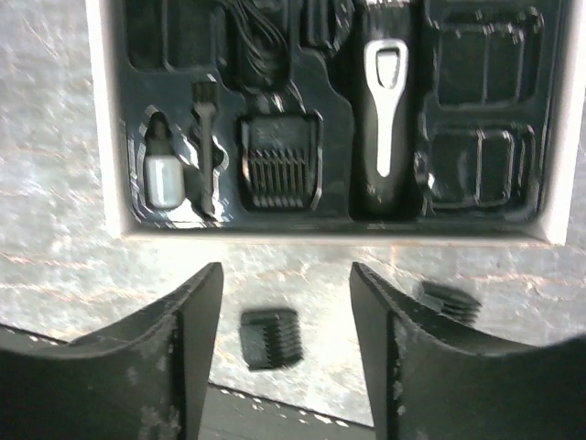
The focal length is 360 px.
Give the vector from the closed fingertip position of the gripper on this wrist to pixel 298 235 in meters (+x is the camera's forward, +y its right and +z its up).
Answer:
(0.073, 0.006, 0.012)

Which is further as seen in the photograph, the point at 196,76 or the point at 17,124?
the point at 17,124

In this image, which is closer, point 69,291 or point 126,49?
point 126,49

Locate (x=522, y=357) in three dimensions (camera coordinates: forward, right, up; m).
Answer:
(0.043, 0.028, -0.016)

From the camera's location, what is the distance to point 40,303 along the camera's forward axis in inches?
12.17

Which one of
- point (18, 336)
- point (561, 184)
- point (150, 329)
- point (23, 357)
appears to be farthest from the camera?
point (18, 336)

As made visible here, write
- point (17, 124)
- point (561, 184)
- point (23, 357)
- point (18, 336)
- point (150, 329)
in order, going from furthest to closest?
point (18, 336) → point (17, 124) → point (561, 184) → point (150, 329) → point (23, 357)

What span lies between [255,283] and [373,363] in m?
0.188

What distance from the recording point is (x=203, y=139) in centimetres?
21.9

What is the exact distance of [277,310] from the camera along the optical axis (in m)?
0.290

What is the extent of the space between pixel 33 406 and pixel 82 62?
11.72 inches

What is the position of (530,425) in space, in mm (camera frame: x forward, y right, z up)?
(44, 30, -25)

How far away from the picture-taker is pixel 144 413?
2.67 inches

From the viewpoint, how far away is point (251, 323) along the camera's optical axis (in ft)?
0.939

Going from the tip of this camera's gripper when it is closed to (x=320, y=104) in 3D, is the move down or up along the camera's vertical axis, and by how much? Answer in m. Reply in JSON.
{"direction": "up", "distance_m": 0.089}

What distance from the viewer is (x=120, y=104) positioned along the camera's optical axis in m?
0.217

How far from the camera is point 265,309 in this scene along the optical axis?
291mm

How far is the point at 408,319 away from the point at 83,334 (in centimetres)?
31.6

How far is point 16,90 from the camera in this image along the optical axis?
0.279 metres

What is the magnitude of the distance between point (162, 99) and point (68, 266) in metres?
0.179

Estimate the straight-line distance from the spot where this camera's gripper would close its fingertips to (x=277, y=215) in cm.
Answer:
7.8

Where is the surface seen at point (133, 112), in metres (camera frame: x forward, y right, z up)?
(0.218, -0.097, 0.067)

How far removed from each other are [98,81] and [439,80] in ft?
0.658

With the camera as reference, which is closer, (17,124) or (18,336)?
(17,124)

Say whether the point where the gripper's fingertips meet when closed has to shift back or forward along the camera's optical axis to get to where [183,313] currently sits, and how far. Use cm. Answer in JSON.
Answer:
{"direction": "back", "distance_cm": 5.6}

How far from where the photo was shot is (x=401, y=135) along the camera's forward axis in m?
0.214

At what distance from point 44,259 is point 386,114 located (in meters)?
0.298
